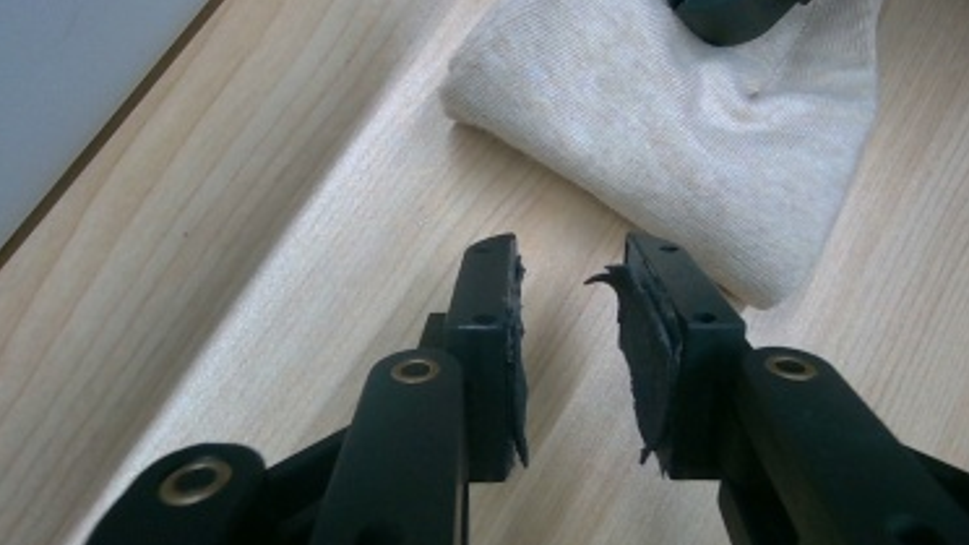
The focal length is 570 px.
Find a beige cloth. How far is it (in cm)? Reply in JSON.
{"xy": [683, 123], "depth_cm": 11.9}
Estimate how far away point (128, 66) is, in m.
0.118
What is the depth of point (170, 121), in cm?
12.8
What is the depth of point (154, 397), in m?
0.118
